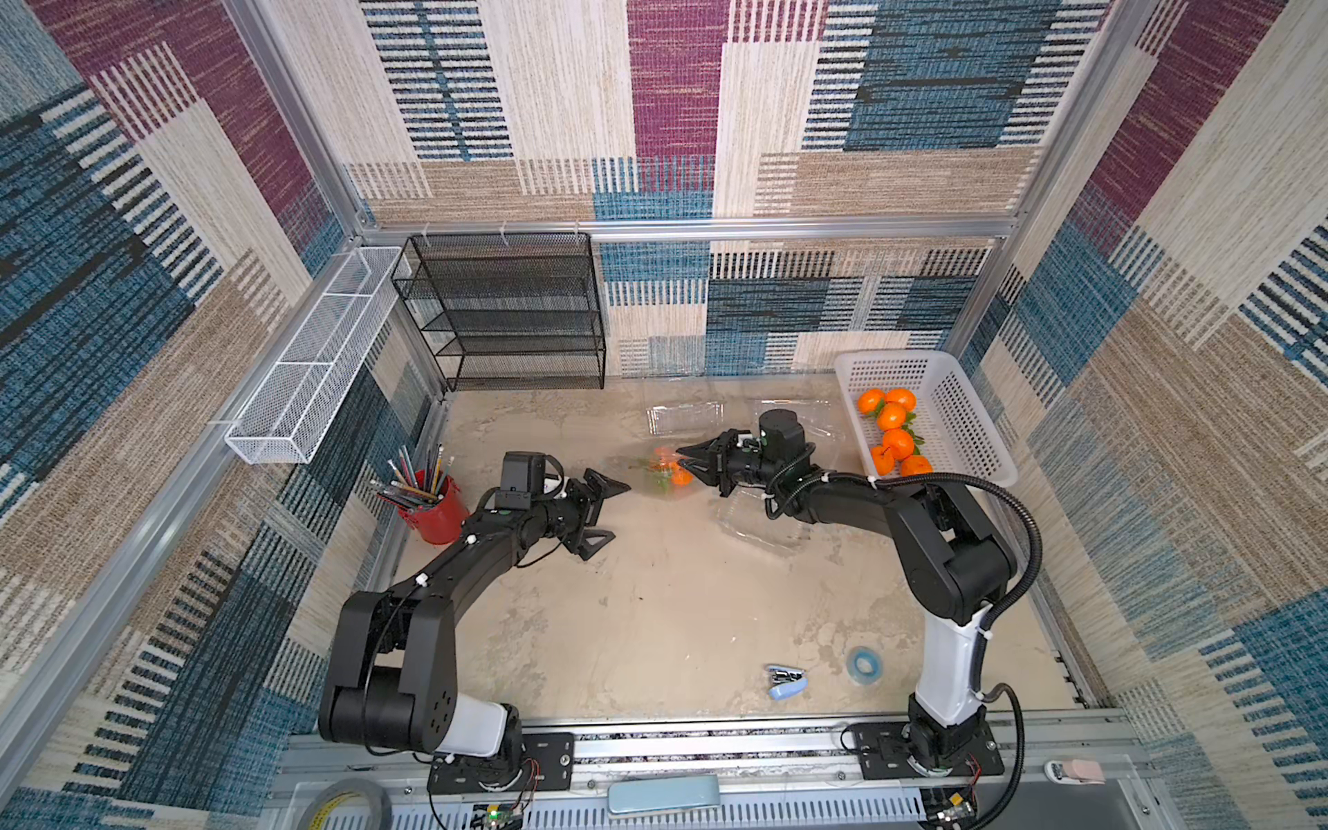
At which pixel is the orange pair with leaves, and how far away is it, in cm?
(872, 400), 110.9 cm
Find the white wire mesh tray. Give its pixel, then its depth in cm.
(288, 417), 71.7 cm
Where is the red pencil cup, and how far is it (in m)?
(429, 497), 0.931 m
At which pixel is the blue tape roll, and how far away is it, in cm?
(864, 665), 83.0 cm
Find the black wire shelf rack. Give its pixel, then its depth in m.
(502, 312), 1.125 m
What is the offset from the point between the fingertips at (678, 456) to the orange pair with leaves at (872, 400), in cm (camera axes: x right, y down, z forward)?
41.3, -10.8, 19.2
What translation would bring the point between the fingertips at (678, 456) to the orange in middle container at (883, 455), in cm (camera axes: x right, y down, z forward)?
40.3, 0.4, 10.9
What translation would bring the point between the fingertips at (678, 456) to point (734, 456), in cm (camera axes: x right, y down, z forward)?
9.0, -0.3, -6.6
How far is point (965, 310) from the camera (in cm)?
111.0
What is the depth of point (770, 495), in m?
0.78
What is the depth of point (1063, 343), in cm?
88.0
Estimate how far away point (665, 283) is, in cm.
108.3
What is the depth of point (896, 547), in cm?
56.3
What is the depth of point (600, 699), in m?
0.81
